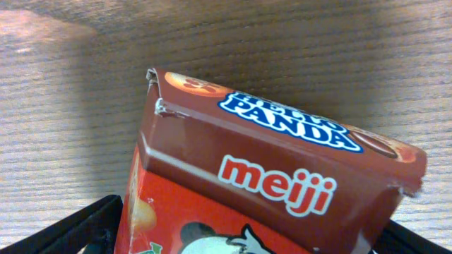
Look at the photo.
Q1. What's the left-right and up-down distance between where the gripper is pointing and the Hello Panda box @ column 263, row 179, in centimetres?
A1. It needs 1cm to the right and 4cm up.

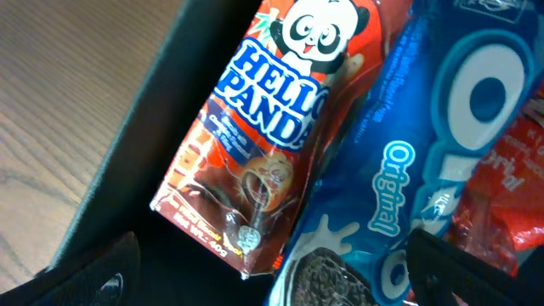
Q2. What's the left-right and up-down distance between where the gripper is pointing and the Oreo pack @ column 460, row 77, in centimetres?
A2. It needs 5cm to the right and 6cm up.

